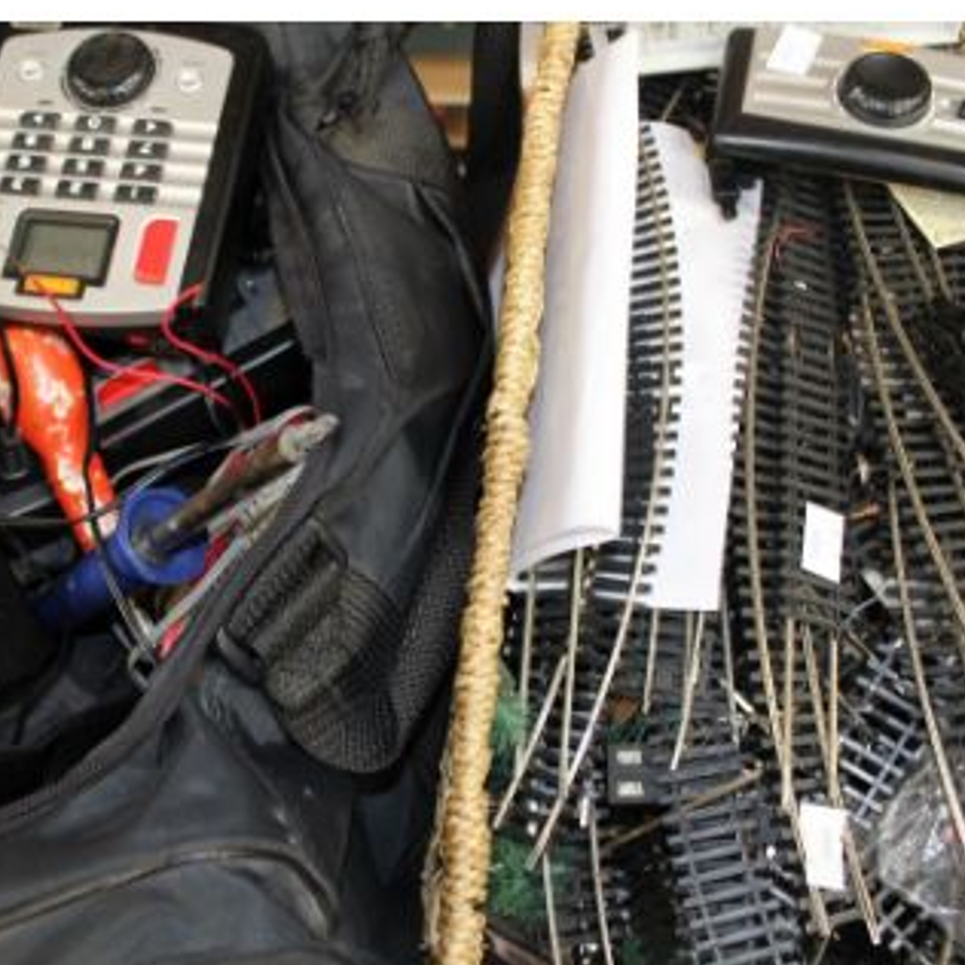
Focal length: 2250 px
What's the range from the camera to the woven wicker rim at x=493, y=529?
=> 101.2 centimeters
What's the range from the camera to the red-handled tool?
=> 108.9 centimeters
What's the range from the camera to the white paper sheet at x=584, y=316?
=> 105.6 centimeters
